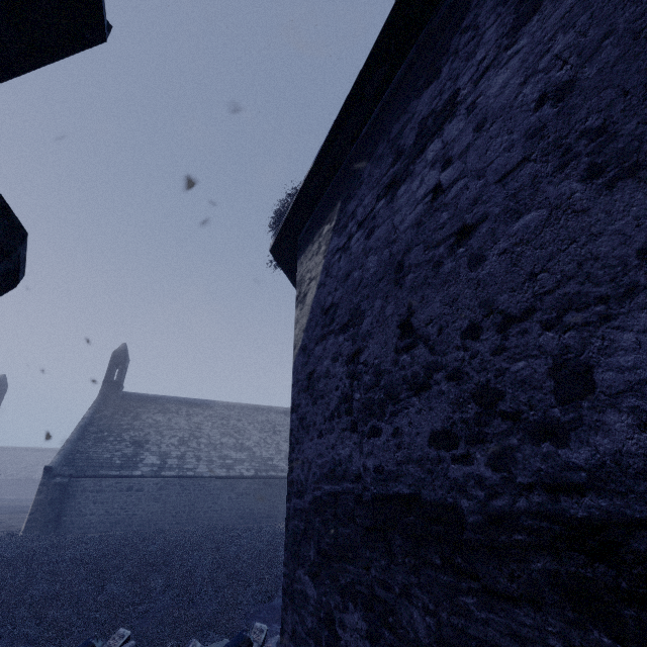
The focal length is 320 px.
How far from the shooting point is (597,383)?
1659 millimetres

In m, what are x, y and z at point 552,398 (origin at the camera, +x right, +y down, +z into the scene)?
(1.30, 0.43, 1.83)

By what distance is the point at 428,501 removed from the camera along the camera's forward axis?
248 centimetres

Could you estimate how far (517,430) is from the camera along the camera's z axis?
6.49ft

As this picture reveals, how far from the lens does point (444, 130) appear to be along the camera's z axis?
3.12 metres

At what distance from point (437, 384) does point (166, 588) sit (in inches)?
358

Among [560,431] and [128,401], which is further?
[128,401]

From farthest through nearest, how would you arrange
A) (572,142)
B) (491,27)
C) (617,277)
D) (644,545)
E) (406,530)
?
(491,27)
(406,530)
(572,142)
(617,277)
(644,545)

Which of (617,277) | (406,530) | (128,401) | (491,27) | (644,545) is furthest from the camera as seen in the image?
(128,401)

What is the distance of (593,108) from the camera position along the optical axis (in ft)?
6.29

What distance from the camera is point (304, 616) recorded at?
3762 millimetres

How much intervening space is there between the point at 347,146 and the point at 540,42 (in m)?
3.12

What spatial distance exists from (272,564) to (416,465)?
32.0ft

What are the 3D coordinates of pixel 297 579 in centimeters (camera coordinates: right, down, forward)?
(-33, 324, 409)

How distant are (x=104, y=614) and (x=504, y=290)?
8.85 m

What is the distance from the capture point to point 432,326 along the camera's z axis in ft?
9.09

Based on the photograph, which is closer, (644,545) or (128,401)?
(644,545)

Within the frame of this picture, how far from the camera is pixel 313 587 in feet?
12.1

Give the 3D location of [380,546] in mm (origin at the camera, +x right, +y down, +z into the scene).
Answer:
(503, 1964, 2850)

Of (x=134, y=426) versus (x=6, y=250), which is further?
(x=134, y=426)

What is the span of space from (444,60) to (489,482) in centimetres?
397

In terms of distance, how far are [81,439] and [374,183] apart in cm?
2488

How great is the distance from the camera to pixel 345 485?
351cm
